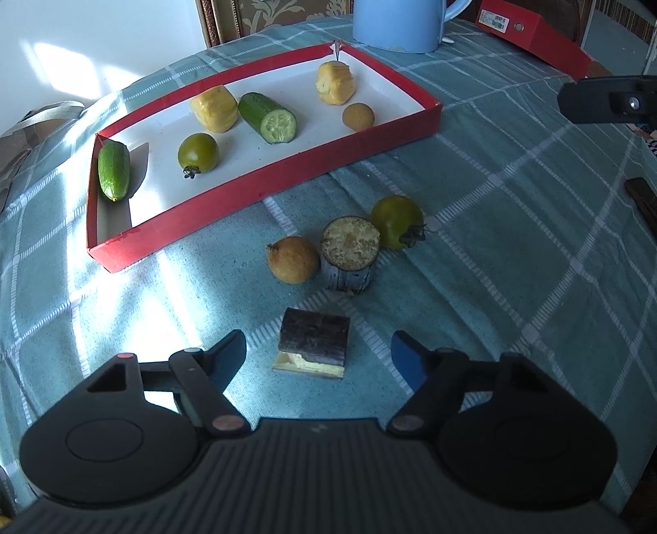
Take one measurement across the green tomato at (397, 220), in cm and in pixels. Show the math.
True size ≈ 3.4 cm
Opposite edges: (387, 196), (409, 247)
Size in the image = √((409 - 387)² + (247 - 196)²) = 56 px
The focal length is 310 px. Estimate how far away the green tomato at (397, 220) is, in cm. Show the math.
Distance = focal length × true size / size in the image = 310 × 3.4 / 56 = 18.8 cm
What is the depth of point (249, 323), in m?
0.178
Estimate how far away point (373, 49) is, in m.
0.387
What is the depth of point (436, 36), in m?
0.375
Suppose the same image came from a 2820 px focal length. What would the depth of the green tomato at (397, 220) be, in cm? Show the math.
Distance = focal length × true size / size in the image = 2820 × 3.4 / 56 = 171.2 cm
